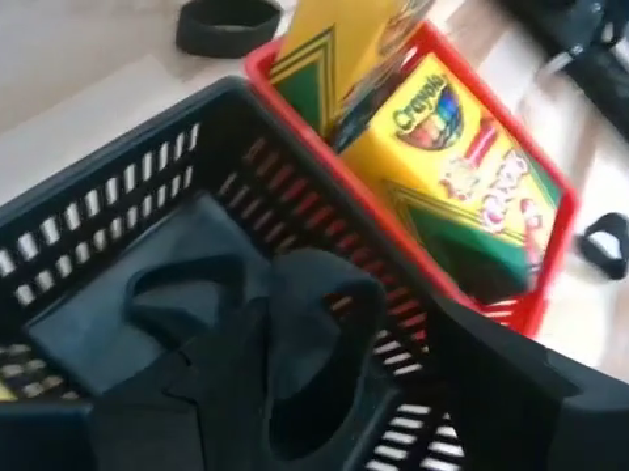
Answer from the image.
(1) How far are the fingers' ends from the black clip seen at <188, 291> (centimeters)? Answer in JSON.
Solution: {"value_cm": 8.3}
